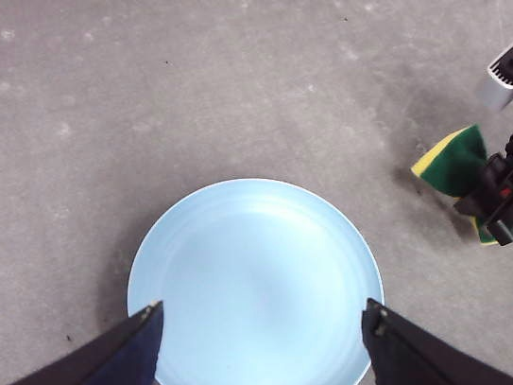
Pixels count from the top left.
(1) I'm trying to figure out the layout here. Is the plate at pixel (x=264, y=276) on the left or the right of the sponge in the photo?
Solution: left
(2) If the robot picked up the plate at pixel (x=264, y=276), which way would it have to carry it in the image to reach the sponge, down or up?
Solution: up
